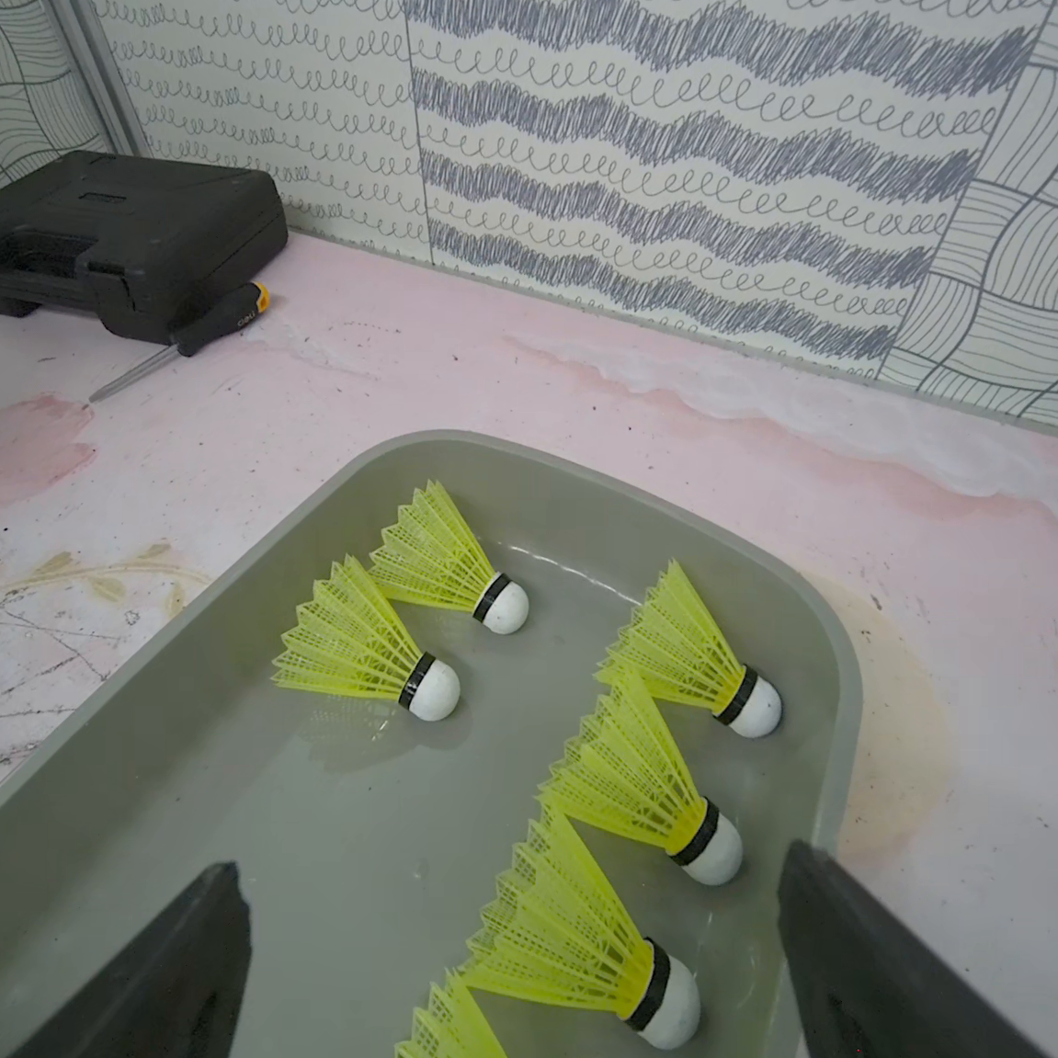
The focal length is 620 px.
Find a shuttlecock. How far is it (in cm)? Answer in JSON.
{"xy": [674, 649], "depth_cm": 26.8}
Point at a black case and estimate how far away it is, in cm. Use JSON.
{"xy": [128, 239], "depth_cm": 48.3}
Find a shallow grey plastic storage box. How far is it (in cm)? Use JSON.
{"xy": [367, 810], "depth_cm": 27.1}
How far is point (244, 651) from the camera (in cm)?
29.2
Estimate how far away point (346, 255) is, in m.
0.601
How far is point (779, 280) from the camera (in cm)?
47.4
